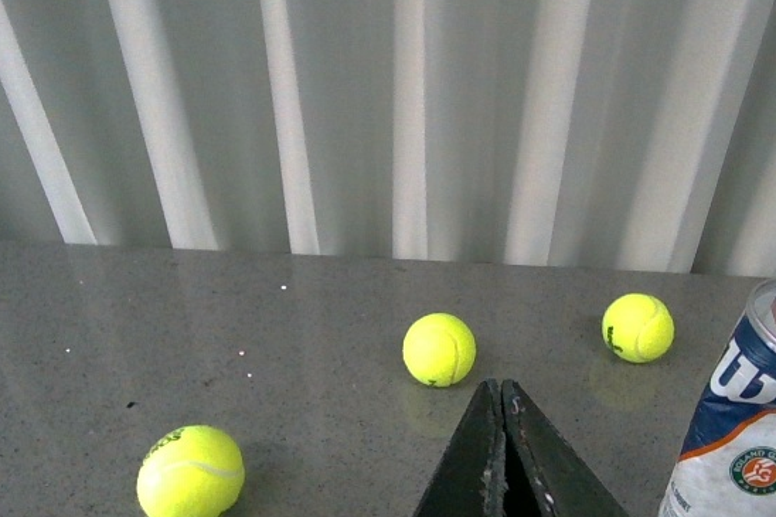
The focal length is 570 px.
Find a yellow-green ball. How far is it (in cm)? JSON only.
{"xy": [639, 326], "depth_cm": 54.3}
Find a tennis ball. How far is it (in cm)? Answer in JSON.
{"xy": [191, 473], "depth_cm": 36.3}
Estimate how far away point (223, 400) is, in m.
0.50
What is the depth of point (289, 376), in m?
0.53
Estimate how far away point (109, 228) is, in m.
0.75
